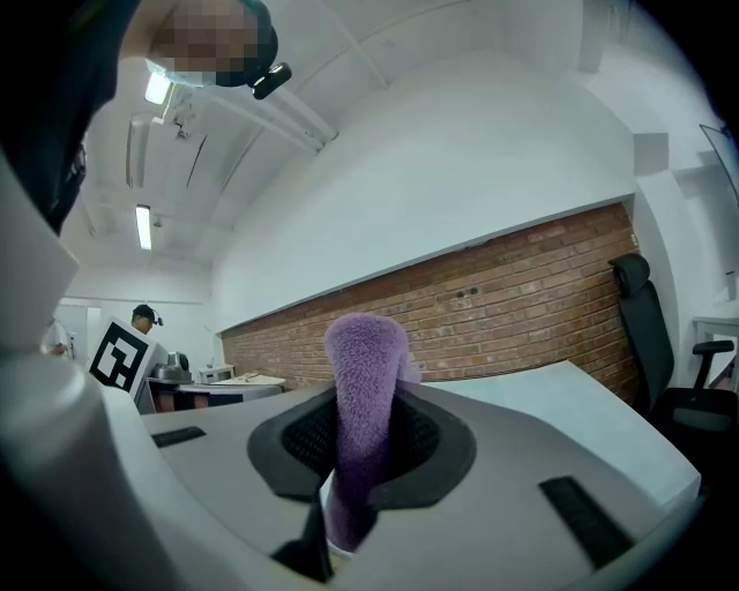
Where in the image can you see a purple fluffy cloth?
(365, 393)

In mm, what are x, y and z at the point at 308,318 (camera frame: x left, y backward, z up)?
(514, -1431, -209)

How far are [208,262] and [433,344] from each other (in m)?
4.588

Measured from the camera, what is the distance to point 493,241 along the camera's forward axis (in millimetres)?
761

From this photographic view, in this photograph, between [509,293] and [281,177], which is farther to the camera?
[281,177]

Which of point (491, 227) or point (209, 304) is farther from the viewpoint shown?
point (209, 304)

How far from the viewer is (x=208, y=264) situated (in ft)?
9.908

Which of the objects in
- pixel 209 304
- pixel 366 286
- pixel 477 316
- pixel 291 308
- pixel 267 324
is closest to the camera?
pixel 477 316

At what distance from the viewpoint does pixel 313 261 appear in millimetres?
1223

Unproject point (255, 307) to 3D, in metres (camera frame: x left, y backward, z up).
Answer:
(1.237, -1.703, -0.155)

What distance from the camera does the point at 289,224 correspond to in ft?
4.715

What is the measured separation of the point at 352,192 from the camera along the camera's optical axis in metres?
1.072

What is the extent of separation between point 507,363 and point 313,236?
4.765 feet

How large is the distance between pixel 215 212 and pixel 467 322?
3367 millimetres

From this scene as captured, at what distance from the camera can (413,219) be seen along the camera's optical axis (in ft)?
2.778

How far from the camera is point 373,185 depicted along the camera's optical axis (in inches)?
38.89

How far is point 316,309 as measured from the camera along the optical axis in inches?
54.38

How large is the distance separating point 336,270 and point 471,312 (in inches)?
32.36
